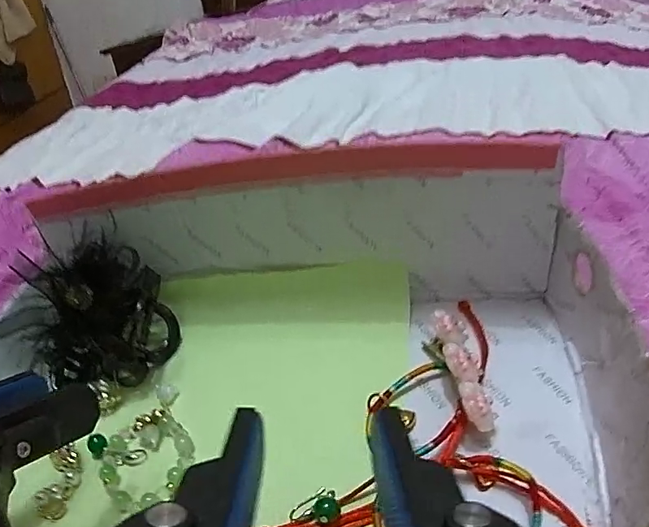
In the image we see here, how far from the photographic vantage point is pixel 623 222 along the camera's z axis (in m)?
0.26

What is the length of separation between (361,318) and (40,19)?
2.46 m

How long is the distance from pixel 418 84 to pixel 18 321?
1.577 ft

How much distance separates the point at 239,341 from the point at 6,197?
18.76 inches

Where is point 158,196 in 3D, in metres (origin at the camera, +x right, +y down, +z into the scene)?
(-0.078, -0.033, 0.226)

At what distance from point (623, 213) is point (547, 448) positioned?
0.18 meters

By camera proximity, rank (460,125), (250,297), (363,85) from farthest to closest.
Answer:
(363,85), (460,125), (250,297)

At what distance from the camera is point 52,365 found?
0.22m

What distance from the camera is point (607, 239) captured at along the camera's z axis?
0.810 ft

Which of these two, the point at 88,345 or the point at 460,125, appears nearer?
the point at 88,345

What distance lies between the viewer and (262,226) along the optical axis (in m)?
0.23

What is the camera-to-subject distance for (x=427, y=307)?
0.778 feet

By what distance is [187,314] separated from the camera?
0.26m

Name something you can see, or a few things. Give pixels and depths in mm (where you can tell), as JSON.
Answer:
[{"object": "pale green bead bracelet", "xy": [142, 461]}, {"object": "open white box", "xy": [304, 158], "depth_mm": 203}, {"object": "black feather hair clip", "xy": [93, 313], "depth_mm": 218}]

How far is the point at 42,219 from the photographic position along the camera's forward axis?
0.24m

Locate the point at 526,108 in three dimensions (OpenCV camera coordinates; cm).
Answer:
(19.8, -15.4, 44.5)

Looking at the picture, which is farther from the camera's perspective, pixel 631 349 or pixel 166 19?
pixel 166 19

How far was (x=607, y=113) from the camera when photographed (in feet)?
1.38
